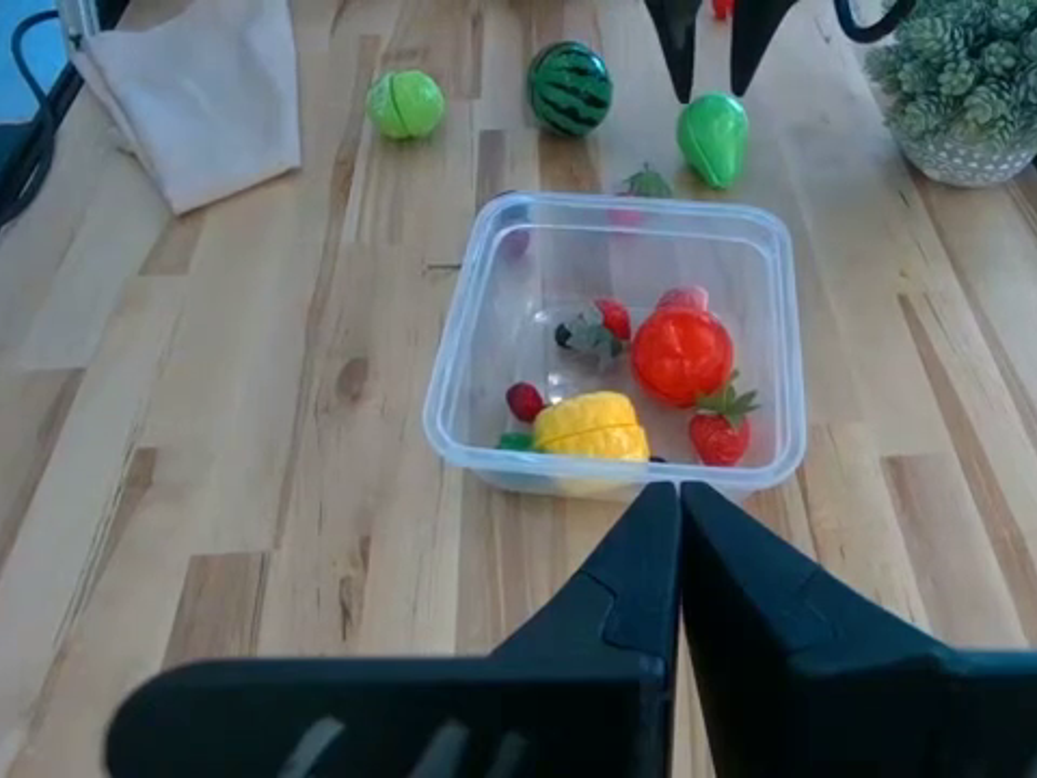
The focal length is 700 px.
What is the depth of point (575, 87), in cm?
48.1
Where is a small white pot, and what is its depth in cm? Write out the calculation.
Location: (971, 163)
Edges: (905, 154), (1020, 171)
Span in the image = sqrt((1020 - 905)**2 + (171 - 154)**2) = 116 px
True span ~ 7.5 cm
Distance = focal length * true span / span in the image = 700 * 7.5 / 116 = 45.3 cm
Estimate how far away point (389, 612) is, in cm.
32.7
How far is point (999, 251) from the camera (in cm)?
46.2
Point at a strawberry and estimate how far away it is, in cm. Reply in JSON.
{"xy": [724, 439], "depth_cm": 35.8}
